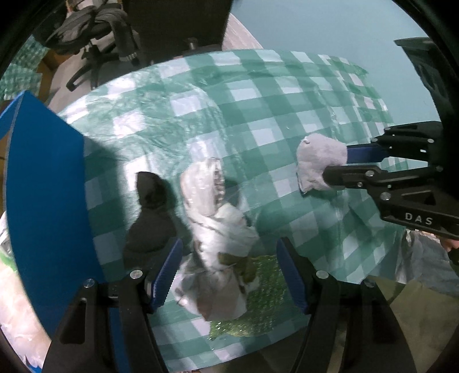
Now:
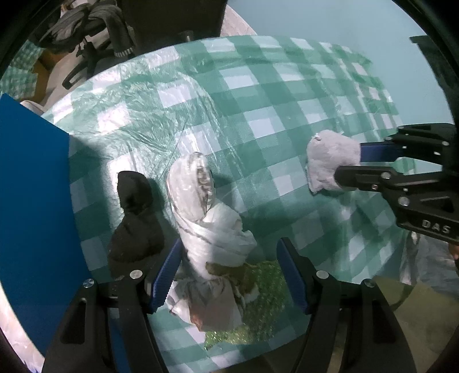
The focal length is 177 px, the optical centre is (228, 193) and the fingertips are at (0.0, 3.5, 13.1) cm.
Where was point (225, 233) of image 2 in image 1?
[234, 227]
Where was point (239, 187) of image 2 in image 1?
[243, 189]
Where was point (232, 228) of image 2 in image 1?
[239, 223]
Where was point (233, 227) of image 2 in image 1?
[240, 222]
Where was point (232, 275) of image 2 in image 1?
[237, 266]
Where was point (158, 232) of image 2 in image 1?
[172, 227]
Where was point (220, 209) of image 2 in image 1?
[228, 207]
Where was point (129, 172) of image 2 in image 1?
[146, 173]
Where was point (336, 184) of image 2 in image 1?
[325, 184]
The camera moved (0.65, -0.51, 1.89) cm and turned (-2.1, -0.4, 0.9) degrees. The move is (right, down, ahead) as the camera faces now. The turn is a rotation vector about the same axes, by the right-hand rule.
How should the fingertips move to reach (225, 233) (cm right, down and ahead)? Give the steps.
Match in image 1: (234, 227)
Lens distortion: small
Without the rotation = (234, 227) rotated by (2.1, 0.4, -0.9) degrees = (236, 220)
Disparity in y = 220 - 233 = -13 px
Pixels from centre = 220 - 193 = 27 px
Depth = (focal length × move down - pixels from centre × move ahead) / disparity = (177 × (-0.51) - 27 × 1.89) / (-13) = (-90.27 - 51.03) / (-13) = -141.3 / (-13) = 10.9 cm
Right of the camera = (x - centre x) × depth / focal length = (225 - 228) × 10.9 / 177 = -0.2 cm
Down from the camera = (y - centre y) × depth / focal length = (233 - 193) × 10.9 / 177 = 2.5 cm
Offset = (right, down, depth) - fingertips = (-0.2, 2.5, 10.9) - (0.0, 3.5, 13.1) = (-0.2, -1.0, -2.2) cm
Between the fingers? maybe
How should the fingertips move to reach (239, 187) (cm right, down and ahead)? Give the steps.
Match in image 1: (243, 189)
Lens distortion: small
Without the rotation = (243, 189) rotated by (2.1, 0.4, -0.9) degrees = (244, 182)
Disparity in x = 244 - 239 = 5 px, too small to triangulate
Estimated depth ≈ 14.7 cm
Right of the camera = (x - centre x) × depth / focal length = (239 - 228) × 14.7 / 177 = 0.9 cm
Down from the camera = (y - centre y) × depth / focal length = (187 - 193) × 14.7 / 177 = -0.5 cm
Offset = (right, down, depth) - fingertips = (0.9, -0.5, 14.7) - (0.0, 3.5, 13.1) = (0.9, -4.0, 1.6) cm
Between the fingers? no
